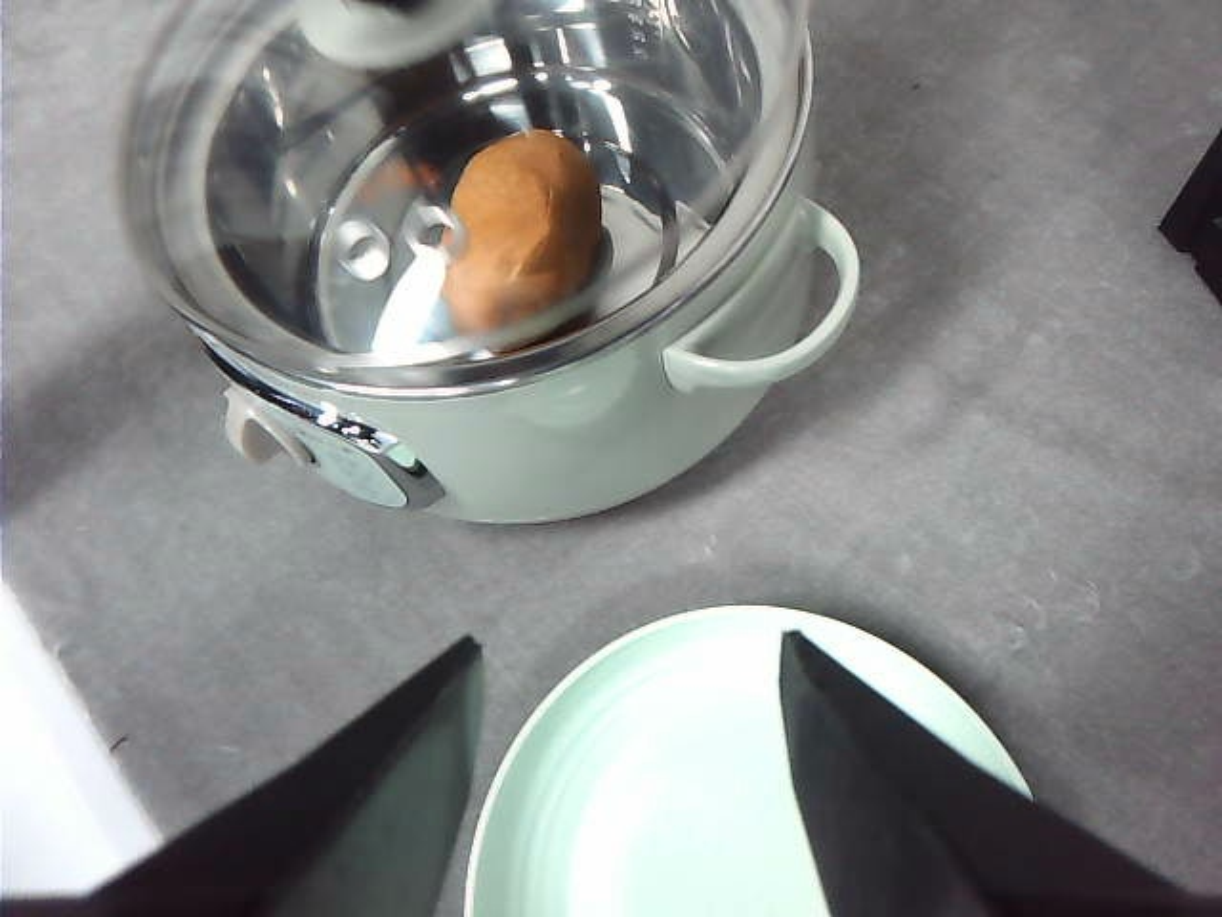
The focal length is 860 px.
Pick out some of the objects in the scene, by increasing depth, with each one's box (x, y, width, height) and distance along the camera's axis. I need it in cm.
1. brown potato: [443, 130, 158, 204], 32.1 cm
2. light green plate: [466, 606, 563, 311], 33.0 cm
3. light green electric pot: [128, 0, 729, 522], 37.1 cm
4. glass pot lid: [126, 0, 680, 384], 40.4 cm

